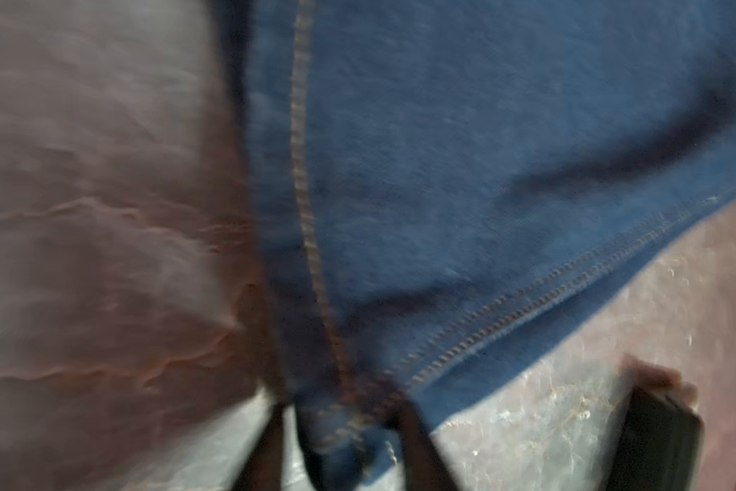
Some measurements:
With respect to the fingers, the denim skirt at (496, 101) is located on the right.
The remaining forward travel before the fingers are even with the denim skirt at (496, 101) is five centimetres.
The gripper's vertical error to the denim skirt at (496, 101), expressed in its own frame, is seven centimetres up.
